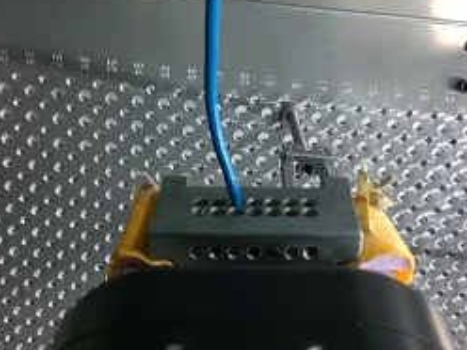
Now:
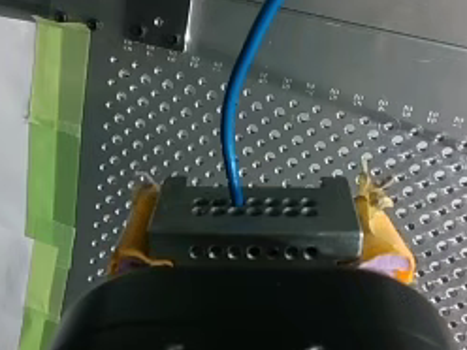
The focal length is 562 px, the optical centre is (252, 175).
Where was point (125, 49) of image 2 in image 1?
out of view
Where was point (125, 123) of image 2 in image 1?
out of view
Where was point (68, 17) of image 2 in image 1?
out of view
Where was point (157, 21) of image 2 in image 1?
out of view
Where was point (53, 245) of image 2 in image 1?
out of view
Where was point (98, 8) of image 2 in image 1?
out of view
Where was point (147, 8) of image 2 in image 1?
out of view
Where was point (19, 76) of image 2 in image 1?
out of view
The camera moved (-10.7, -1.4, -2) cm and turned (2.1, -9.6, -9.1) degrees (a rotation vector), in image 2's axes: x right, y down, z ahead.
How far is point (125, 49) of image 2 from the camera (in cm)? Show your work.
Same point in image 1: out of view, so can't triangulate
Depth ≈ 48.9 cm
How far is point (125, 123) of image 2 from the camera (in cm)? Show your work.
Same point in image 1: out of view, so can't triangulate
Depth ≈ 51.2 cm
